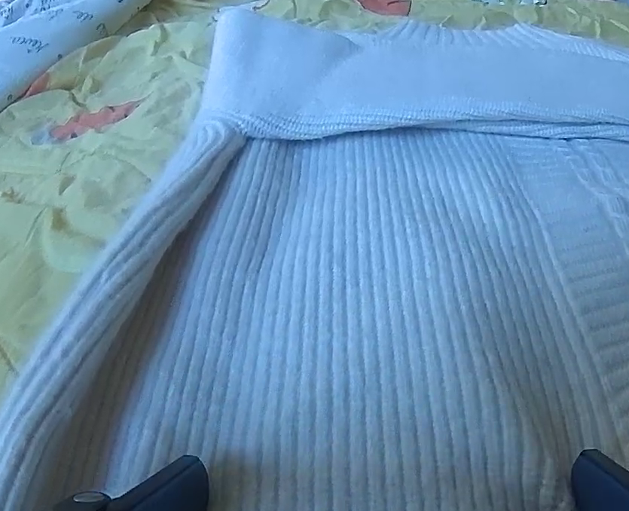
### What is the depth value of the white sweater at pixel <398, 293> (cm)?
19.5 centimetres

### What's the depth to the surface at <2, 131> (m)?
0.391 metres

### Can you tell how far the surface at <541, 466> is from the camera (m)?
0.134 metres

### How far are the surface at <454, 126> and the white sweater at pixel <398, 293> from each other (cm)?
13.8 centimetres

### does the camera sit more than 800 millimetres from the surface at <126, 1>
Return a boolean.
false

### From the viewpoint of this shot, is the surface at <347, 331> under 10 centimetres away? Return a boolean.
false

